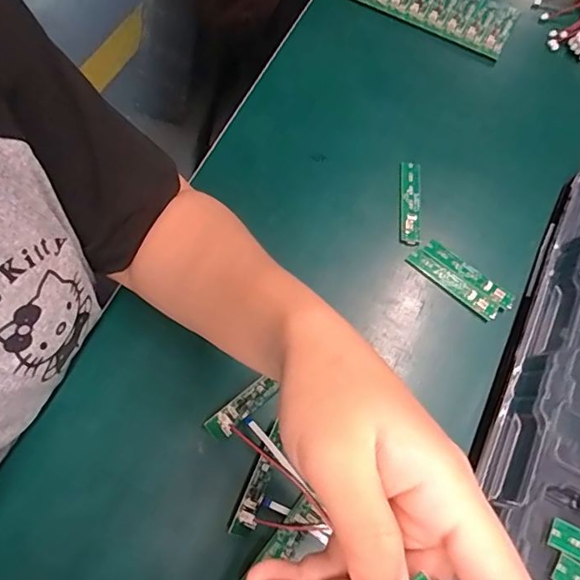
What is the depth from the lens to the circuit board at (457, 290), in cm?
41.7
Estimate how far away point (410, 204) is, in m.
0.443
